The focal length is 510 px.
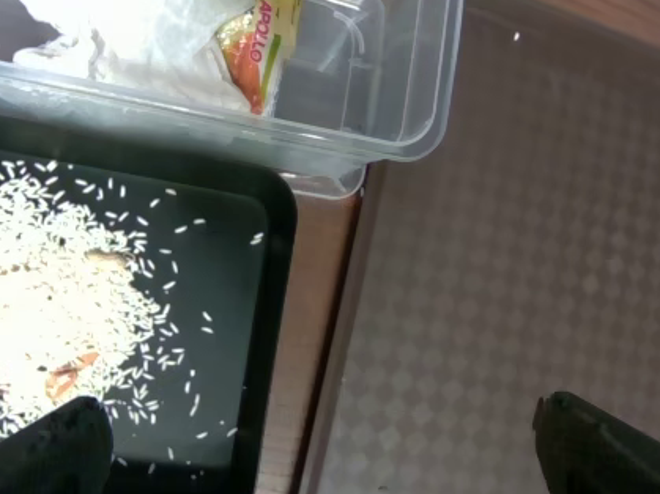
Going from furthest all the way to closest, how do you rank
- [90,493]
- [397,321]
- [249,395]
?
[397,321]
[249,395]
[90,493]

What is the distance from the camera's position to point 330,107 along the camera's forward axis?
31.9 cm

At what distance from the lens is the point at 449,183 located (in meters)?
0.339

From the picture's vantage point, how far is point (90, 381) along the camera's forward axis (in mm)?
276

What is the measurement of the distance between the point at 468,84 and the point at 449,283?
137 millimetres

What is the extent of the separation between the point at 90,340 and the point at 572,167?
0.333 metres

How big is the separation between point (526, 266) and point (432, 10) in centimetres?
18.5

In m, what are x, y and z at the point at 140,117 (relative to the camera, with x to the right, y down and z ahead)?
(-0.086, -0.059, 0.230)

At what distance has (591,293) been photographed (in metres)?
0.359

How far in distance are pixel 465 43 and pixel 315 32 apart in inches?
4.17

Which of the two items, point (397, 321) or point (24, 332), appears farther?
point (397, 321)

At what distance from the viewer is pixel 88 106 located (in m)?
0.220

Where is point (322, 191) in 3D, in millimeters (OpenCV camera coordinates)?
(-5, -34, 315)

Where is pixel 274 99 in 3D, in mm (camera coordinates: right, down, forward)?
(-31, -84, 289)

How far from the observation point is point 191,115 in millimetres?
206

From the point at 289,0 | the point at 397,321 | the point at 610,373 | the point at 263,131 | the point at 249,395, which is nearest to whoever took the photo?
the point at 263,131

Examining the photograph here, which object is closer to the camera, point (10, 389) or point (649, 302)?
point (10, 389)

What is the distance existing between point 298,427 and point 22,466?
248 mm

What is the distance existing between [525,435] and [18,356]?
31.0 centimetres

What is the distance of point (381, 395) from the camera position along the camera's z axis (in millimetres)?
316

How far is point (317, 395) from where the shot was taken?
1.009 ft

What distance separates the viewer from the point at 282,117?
1.019 feet

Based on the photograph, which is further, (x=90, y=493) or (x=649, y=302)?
(x=649, y=302)
